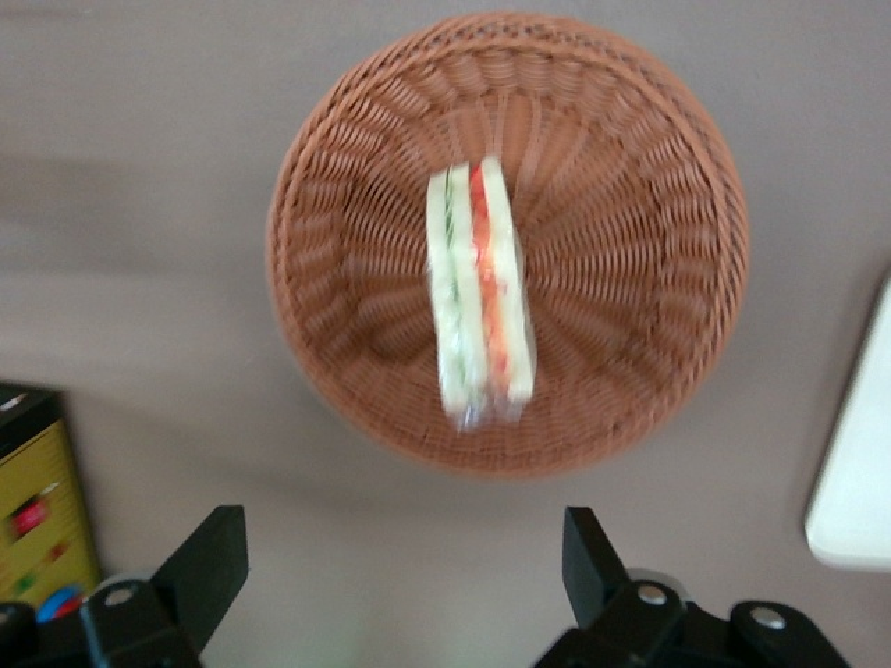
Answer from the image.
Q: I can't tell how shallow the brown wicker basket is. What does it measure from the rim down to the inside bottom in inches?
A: 2.0
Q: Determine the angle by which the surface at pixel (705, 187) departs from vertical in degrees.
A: 24
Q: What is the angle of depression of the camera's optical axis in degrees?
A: 67
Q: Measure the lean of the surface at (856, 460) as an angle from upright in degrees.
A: 89
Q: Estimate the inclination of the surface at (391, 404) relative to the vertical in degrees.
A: 35
